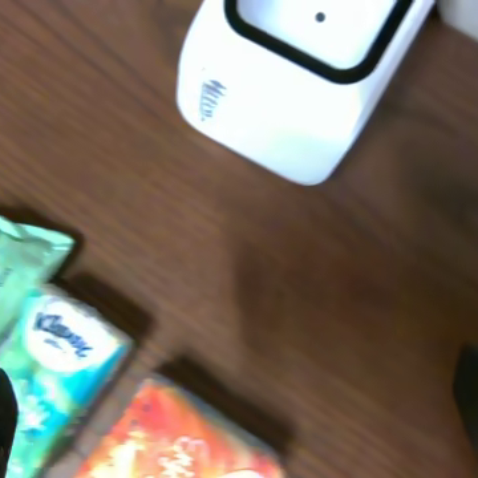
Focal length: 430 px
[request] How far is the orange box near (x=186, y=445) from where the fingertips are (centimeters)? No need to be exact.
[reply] Something like 10 centimeters.
